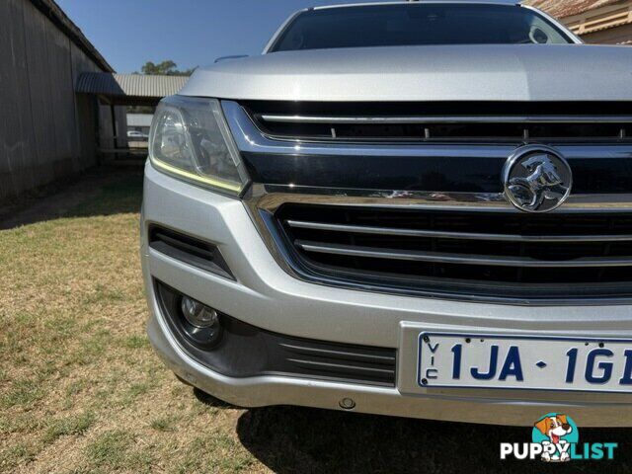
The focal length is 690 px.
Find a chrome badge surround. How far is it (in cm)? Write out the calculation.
Pixel: (536, 179)
Endpoints: (503, 171), (572, 186)
Size in the image = √((572 - 503)² + (186 - 171)²) = 71 px
Actual size ≈ 15.0 cm
Depth = focal length · actual size / size in the image = 690 · 15.0 / 71 = 145.8 cm
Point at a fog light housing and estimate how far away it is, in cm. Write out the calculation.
Pixel: (199, 323)
Endpoints: (183, 295), (213, 346)
Size in the image = √((213 - 183)² + (346 - 295)²) = 59 px
Actual size ≈ 14.5 cm
Depth = focal length · actual size / size in the image = 690 · 14.5 / 59 = 169.6 cm
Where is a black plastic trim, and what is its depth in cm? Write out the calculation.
Pixel: (278, 352)
Endpoints: (168, 324), (393, 375)
Size in the image = √((393 - 168)² + (375 - 324)²) = 231 px
Actual size ≈ 52.3 cm
Depth = focal length · actual size / size in the image = 690 · 52.3 / 231 = 156.2 cm
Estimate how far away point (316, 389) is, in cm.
155.7
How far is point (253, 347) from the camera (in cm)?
161.4
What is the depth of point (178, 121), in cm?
174.5
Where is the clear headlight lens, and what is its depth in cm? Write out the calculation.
Pixel: (197, 144)
Endpoints: (158, 106), (241, 191)
Size in the image = √((241 - 158)² + (191 - 106)²) = 119 px
Actual size ≈ 28.8 cm
Depth = focal length · actual size / size in the image = 690 · 28.8 / 119 = 167.0 cm
